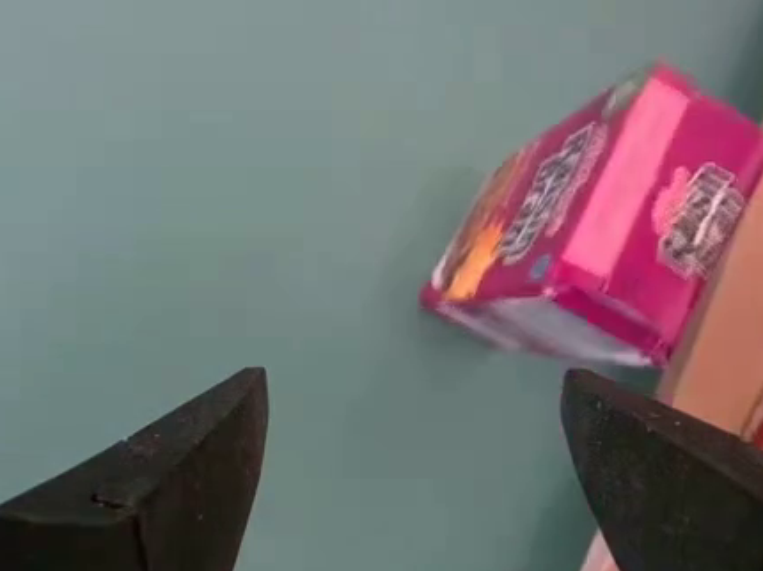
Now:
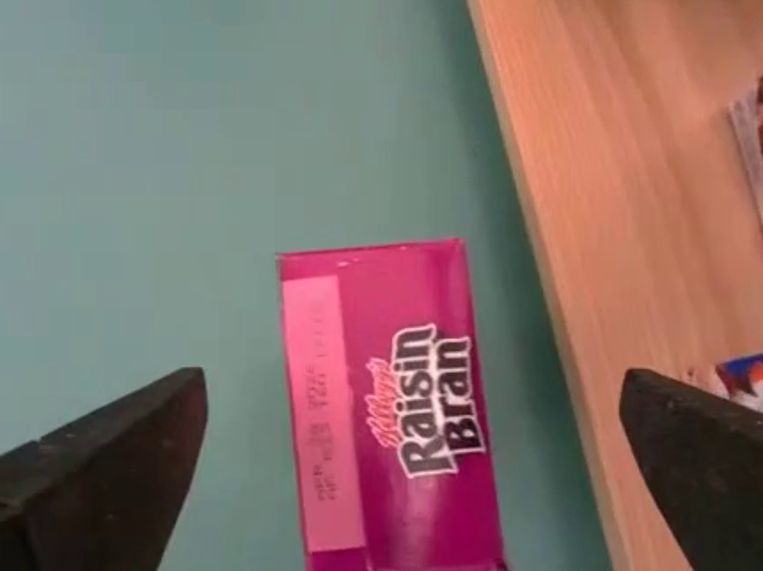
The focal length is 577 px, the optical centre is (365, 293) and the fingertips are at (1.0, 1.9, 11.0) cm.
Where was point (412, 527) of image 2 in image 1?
[642, 288]
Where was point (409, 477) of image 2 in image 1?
[656, 261]
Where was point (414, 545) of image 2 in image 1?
[635, 299]
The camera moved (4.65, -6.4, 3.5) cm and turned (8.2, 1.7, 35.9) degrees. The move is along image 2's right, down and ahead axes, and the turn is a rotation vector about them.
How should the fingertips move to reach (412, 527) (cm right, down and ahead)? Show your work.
In image 1: (642, 288)
Lens distortion: small
With the camera's turn undone = (642, 288) rotated by (-8.2, -1.7, -35.9) degrees = (590, 212)
Parallax in y = 212 - 527 = -315 px
Pixels from centre = 212 - 293 = -81 px
Depth = (focal length · move down - pixels from centre · move ahead) / parallax = (577 · (-6.4) - (-81) · 3.5) / (-315) = (-3692.8 - (-283.5)) / (-315) = -3409.3 / (-315) = 10.8 cm
Right of the camera = (x - centre x) · depth / focal length = (412 - 365) · 10.8 / 577 = 0.9 cm
Down from the camera = (y - centre y) · depth / focal length = (527 - 293) · 10.8 / 577 = 4.4 cm
Offset = (right, down, depth) - fingertips = (0.9, 4.4, 10.8) - (1.0, 1.9, 11.0) = (-0.1, 2.5, -0.2) cm
Between the fingers? no
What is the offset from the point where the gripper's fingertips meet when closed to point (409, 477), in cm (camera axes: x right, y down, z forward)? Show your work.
In image 1: (656, 261)
Lens distortion: small
With the camera's turn undone = (656, 261) rotated by (-8.2, -1.7, -35.9) degrees = (584, 184)
Parallax in y = 184 - 477 = -293 px
Pixels from centre = 184 - 293 = -109 px
Depth = (focal length · move down - pixels from centre · move ahead) / parallax = (577 · (-6.4) - (-109) · 3.5) / (-293) = (-3692.8 - (-381.5)) / (-293) = -3311.3 / (-293) = 11.3 cm
Right of the camera = (x - centre x) · depth / focal length = (409 - 365) · 11.3 / 577 = 0.9 cm
Down from the camera = (y - centre y) · depth / focal length = (477 - 293) · 11.3 / 577 = 3.6 cm
Offset = (right, down, depth) - fingertips = (0.9, 3.6, 11.3) - (1.0, 1.9, 11.0) = (-0.1, 1.7, 0.3) cm
Between the fingers? maybe
